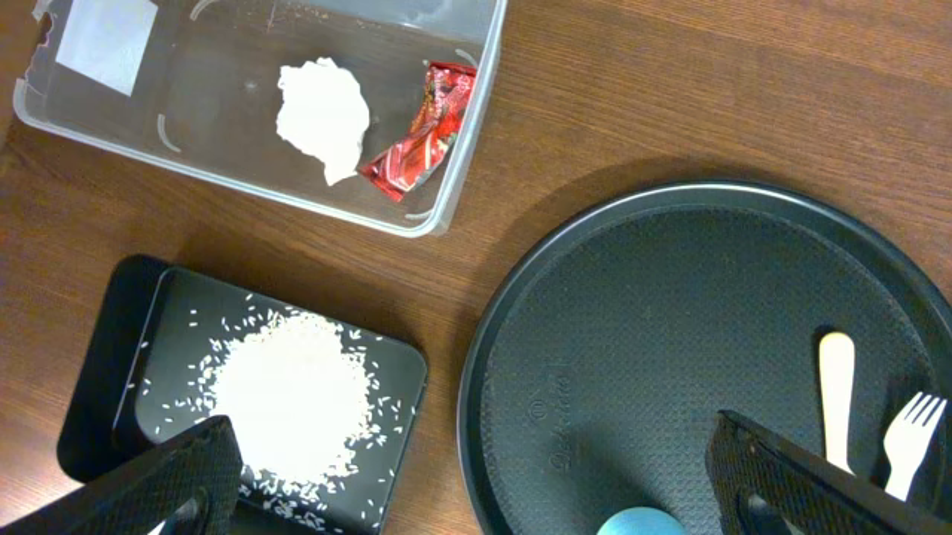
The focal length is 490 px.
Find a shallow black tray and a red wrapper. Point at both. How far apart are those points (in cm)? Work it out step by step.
Shallow black tray: at (662, 312), depth ≈ 37.2 cm
Red wrapper: at (405, 164), depth ≈ 37.5 cm
Difference in the image plane ≈ 23.0 cm
Depth difference = 37.5 - 37.2 = 0.3 cm
Distance = √(difference in the image plane² + depth difference²) = √(23.0² + 0.3²) = 23.0 cm
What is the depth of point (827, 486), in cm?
6.5
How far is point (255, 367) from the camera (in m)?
0.406
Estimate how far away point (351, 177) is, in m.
0.411
